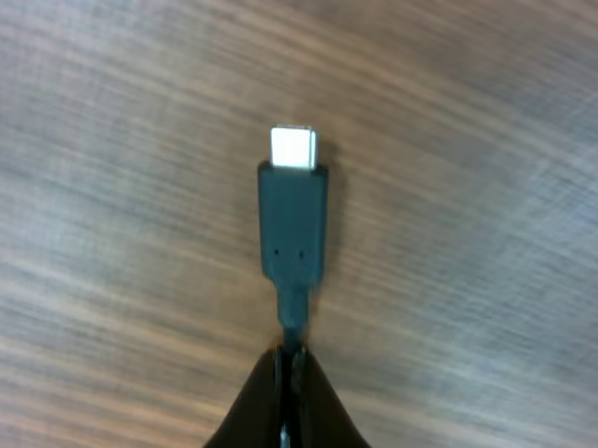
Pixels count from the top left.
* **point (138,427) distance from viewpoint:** 103mm.
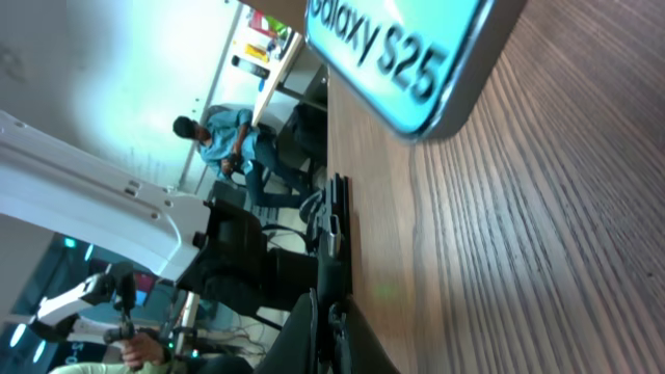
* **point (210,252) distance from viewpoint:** 279mm.
